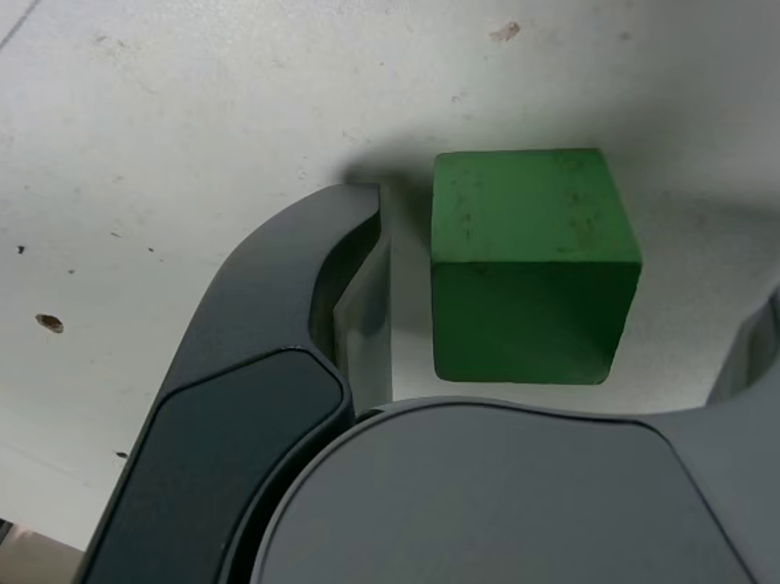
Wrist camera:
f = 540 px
grip width for the green cube (cm): 4
true length of the green cube (cm): 5
lens-to-green cube distance (cm): 10
